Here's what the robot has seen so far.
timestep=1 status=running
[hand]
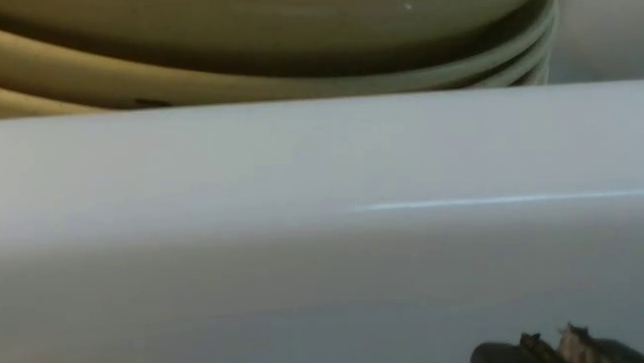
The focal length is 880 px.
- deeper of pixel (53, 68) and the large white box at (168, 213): pixel (53, 68)
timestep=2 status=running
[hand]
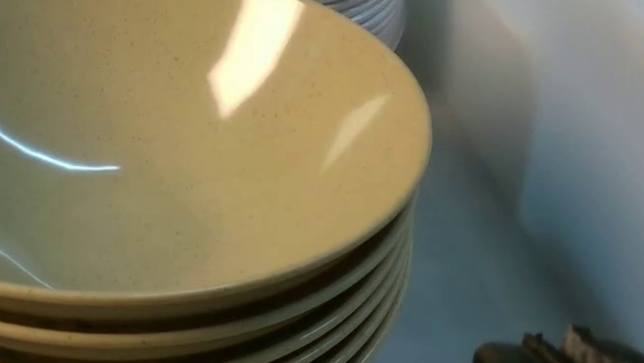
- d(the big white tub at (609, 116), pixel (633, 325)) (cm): 8.6
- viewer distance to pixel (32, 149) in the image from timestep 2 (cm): 37.6
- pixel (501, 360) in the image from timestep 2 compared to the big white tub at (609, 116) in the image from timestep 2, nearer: pixel (501, 360) in the image from timestep 2
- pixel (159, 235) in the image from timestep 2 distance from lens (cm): 37.1
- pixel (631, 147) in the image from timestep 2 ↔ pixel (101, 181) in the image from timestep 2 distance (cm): 22.0
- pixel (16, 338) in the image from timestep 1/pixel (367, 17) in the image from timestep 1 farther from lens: pixel (367, 17) in the image from timestep 1
